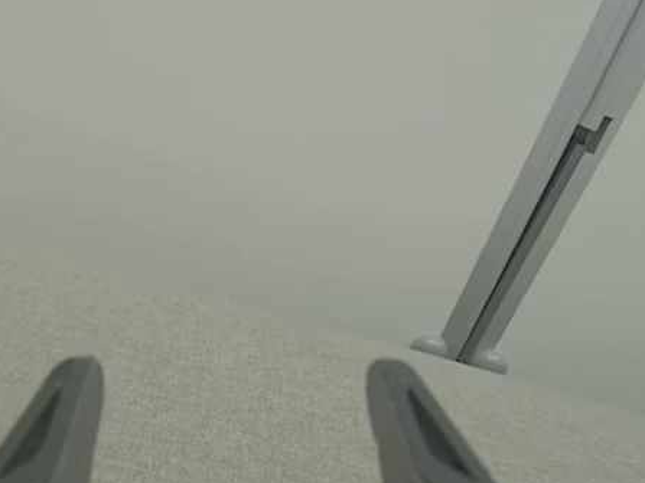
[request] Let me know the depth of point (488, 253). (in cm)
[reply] Depth: 72.7 cm.
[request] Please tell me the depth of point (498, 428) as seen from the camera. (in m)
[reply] 0.375 m from the camera.
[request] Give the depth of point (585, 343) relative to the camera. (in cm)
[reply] I'd say 77.3 cm.
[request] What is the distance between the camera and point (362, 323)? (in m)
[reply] Approximately 0.747 m.
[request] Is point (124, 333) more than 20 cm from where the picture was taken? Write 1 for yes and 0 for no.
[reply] 1
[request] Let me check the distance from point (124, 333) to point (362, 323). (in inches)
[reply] roughly 16.7 in
